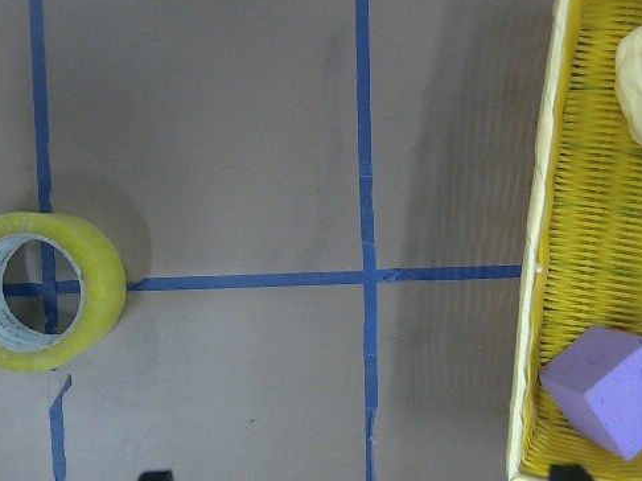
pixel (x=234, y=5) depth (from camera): 46 centimetres
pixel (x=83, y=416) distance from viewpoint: 47 centimetres
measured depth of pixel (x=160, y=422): 47 centimetres
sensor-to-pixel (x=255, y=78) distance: 46 centimetres
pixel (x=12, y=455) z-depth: 47 centimetres
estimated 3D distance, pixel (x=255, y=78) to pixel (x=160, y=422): 27 centimetres
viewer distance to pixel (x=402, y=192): 47 centimetres
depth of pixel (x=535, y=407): 45 centimetres
